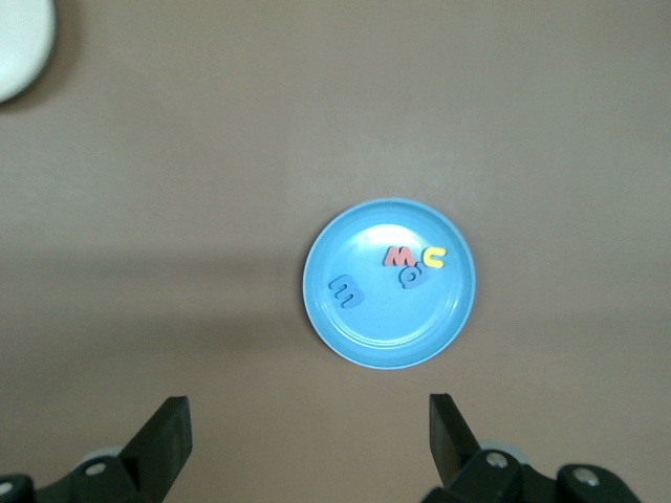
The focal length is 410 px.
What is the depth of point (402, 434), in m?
0.50
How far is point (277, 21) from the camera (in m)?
0.45
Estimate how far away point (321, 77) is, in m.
0.46
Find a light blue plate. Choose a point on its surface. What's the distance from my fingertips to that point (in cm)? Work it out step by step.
Where the fingertips would meet: pixel (311, 400), depth ~ 16.4 cm
Light blue plate: pixel (392, 314), depth ~ 48.2 cm
Ahead = object depth - fingertip depth = 48.2 - 16.4 = 31.8 cm
Right of the fingertips ~ 7.6 cm
Down from the fingertips ~ 1.4 cm
Straight-line distance = sqrt(ahead**2 + right**2 + down**2) = sqrt(31.8**2 + 7.6**2 + 1.4**2) = 32.7 cm
